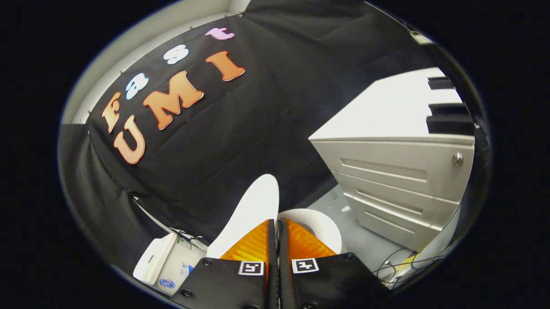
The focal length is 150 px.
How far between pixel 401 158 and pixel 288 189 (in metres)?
1.010

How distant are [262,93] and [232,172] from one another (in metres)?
0.658

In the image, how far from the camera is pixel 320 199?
44.08 inches

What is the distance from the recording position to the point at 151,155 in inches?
31.08

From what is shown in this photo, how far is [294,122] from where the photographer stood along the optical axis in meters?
1.045

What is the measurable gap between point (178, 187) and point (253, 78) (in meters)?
1.033

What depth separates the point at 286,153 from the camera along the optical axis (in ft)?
3.519

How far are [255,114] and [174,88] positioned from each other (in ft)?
2.064

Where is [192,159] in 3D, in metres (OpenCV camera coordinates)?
(-0.550, 0.036, 0.889)

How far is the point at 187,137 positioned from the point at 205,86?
404mm

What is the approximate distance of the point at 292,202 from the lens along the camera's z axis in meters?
1.179

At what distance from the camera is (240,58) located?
0.848m

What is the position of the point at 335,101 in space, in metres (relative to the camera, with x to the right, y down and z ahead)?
(0.483, -0.492, 1.055)

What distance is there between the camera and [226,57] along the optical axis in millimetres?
819

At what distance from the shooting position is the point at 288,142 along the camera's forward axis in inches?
41.74

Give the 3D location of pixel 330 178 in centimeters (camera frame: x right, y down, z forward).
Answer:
(48.5, 23.2, 121.8)

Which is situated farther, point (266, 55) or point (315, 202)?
point (315, 202)

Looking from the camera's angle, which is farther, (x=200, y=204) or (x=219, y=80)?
(x=200, y=204)

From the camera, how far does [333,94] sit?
1041mm

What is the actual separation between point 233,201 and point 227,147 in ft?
1.544

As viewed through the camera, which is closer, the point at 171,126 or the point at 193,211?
the point at 171,126
